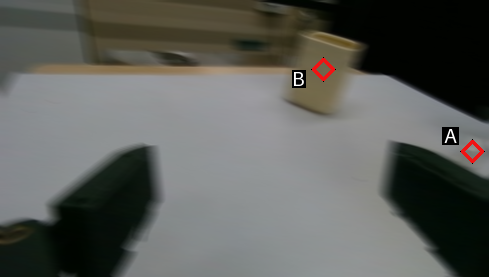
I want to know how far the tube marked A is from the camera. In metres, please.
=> Approx. 0.354 m
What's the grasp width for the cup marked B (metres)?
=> Approx. 0.086 m
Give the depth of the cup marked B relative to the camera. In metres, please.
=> Approx. 0.373 m
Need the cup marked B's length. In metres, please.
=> Approx. 0.132 m
